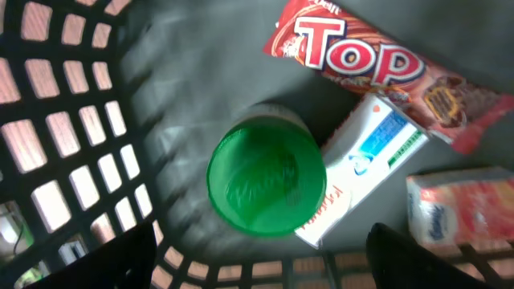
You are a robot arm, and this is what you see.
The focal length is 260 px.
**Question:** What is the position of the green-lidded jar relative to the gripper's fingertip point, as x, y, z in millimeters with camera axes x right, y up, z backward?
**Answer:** (5, 18, -39)

